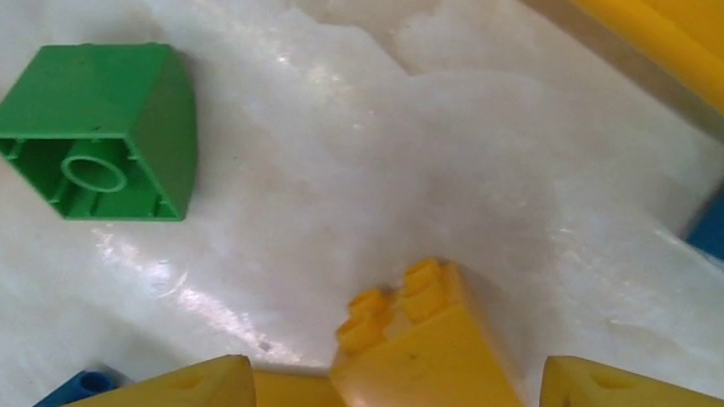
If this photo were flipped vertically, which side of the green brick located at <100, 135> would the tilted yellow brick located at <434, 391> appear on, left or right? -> right
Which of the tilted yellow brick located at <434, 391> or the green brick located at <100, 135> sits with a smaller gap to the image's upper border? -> the green brick
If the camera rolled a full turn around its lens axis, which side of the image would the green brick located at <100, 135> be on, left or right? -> left
